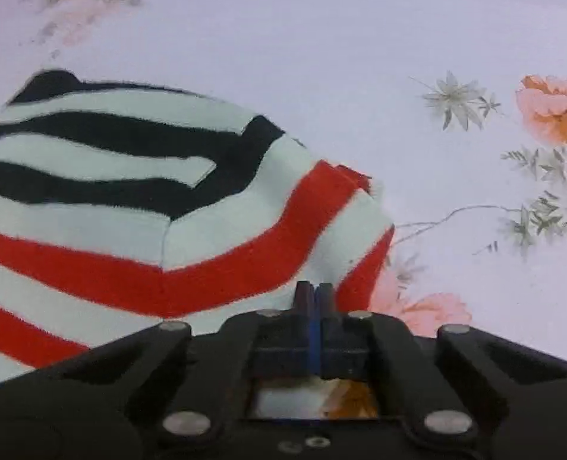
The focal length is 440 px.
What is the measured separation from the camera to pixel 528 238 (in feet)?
0.582

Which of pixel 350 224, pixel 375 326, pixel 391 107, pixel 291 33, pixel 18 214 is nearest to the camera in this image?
pixel 375 326

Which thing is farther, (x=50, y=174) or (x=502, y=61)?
(x=502, y=61)

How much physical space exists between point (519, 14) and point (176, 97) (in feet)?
0.878

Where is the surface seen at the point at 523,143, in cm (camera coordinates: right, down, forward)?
(12.8, -4.5, 20.9)

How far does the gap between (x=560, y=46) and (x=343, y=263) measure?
250 millimetres

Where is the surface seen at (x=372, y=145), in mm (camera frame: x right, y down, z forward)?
(45, -43, 219)

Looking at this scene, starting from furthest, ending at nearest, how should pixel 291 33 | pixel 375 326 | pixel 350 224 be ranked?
pixel 291 33, pixel 350 224, pixel 375 326

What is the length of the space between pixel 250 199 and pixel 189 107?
65mm

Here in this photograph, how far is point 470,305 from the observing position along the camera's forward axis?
16.3cm

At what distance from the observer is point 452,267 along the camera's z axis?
0.176m

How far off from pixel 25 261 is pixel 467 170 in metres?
0.209

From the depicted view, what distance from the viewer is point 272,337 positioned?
104 millimetres

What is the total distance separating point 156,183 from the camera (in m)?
0.170

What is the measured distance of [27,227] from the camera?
17.4 centimetres

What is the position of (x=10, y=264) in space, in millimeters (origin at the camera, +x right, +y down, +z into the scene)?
(-117, 17, 164)

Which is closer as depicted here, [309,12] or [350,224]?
[350,224]

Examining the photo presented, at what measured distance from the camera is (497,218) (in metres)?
0.186

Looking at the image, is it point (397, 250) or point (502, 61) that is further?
point (502, 61)

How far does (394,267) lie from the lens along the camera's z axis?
0.180 metres

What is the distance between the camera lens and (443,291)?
169mm

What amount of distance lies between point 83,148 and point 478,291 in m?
0.189

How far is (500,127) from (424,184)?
0.208ft
